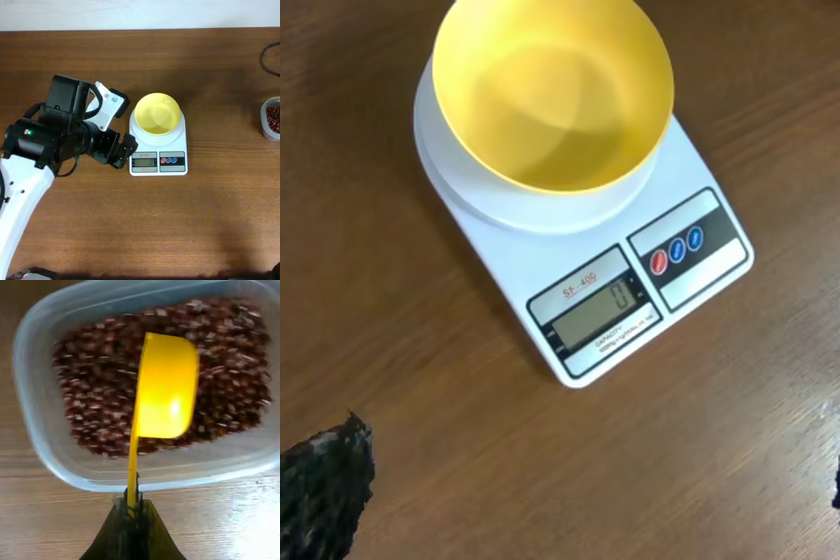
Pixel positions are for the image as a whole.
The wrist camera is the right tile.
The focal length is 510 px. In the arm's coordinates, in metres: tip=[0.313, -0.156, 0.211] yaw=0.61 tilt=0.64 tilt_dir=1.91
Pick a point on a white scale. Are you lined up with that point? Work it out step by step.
White scale: pixel (691, 265)
Going straight down, the gripper lands at: (543, 389)
Gap right in the image ≈ 0.091 m
Gap up in the image ≈ 0.079 m
Image right, in the arm's axes = (cos(yaw), sin(yaw)) = (cos(0.61), sin(0.61)) = (0.820, 0.573)
Image up, in the arm's axes = (-sin(yaw), cos(yaw)) = (-0.573, 0.820)
Move = gap right × image right + gap up × image up = 0.091 × (0.820, 0.573) + 0.079 × (-0.573, 0.820) = (0.029, 0.117) m
Goal = tip + move = (0.313, -0.156) + (0.029, 0.117) = (0.342, -0.039) m
Length of the move = √(0.029² + 0.117²) = 0.121 m
Lined up (within 0.02 m)? 0.121 ≥ 0.02, so no
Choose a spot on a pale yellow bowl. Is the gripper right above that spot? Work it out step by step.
Pale yellow bowl: pixel (552, 93)
Going straight down, the gripper lands at: (543, 389)
Gap right in the image ≈ -0.002 m
Gap up in the image ≈ 0.171 m
Image right, in the arm's axes = (cos(yaw), sin(yaw)) = (cos(0.61), sin(0.61)) = (0.820, 0.573)
Image up, in the arm's axes = (-sin(yaw), cos(yaw)) = (-0.573, 0.820)
Move = gap right × image right + gap up × image up = -0.002 × (0.820, 0.573) + 0.171 × (-0.573, 0.820) = (-0.100, 0.139) m
Goal = tip + move = (0.313, -0.156) + (-0.100, 0.139) = (0.213, -0.017) m
Length of the move = √((-0.100)² + 0.139²) = 0.171 m
Lined up (within 0.02 m)? 0.171 ≥ 0.02, so no
